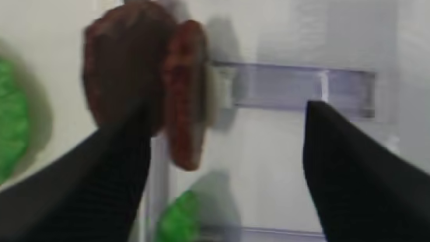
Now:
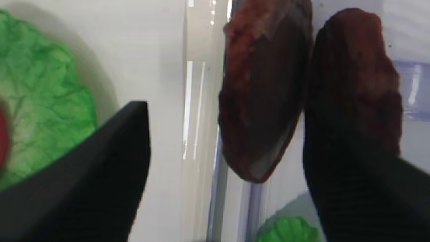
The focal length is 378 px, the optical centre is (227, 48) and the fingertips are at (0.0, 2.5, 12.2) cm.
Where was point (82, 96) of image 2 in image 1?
[18, 96]
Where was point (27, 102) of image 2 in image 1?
out of view
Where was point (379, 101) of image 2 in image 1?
[174, 71]
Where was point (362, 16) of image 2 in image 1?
[188, 21]
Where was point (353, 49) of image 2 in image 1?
[172, 41]
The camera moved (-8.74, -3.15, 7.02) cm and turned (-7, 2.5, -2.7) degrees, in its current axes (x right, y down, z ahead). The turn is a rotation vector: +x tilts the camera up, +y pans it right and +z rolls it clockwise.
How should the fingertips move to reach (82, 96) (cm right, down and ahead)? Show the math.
Match in image 1: (18, 96)
Lens distortion: small
Corrected for the turn = (18, 96) rotated by (7, -2.5, 2.7) degrees = (-4, 40)
Disparity in x = -4 - 82 = -86 px
Pixels from centre = -4 - 227 = -231 px
Depth = (focal length × move right - pixels from centre × move ahead) / disparity = (378 × (-8.74) - (-231) × 7.02) / (-86) = (-3303.72 - (-1621.62)) / (-86) = -1682.1 / (-86) = 19.6 cm
Right of the camera = (x - centre x) × depth / focal length = (82 - 227) × 19.6 / 378 = -7.5 cm
Down from the camera = (y - centre y) × depth / focal length = (96 - 48) × 19.6 / 378 = 2.5 cm
From the fingertips = (right, down, depth) - fingertips = (-7.5, 2.5, 19.6) - (0.0, 2.5, 12.2) = (-7.5, 0.0, 7.4) cm
Is that point where the fingertips would close? no
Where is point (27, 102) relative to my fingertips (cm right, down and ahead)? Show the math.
Match in image 1: out of view, so can't triangulate
Depth by eye ≈ 20.2 cm
Right of the camera = (x - centre x) × depth / focal length = (27 - 227) × 20.2 / 378 = -10.7 cm
Down from the camera = (y - centre y) × depth / focal length = (102 - 48) × 20.2 / 378 = 2.9 cm
From the fingertips = (right, down, depth) - fingertips = (-10.7, 2.9, 20.2) - (0.0, 2.5, 12.2) = (-10.7, 0.4, 8.0) cm
Is that point where the fingertips would close? no
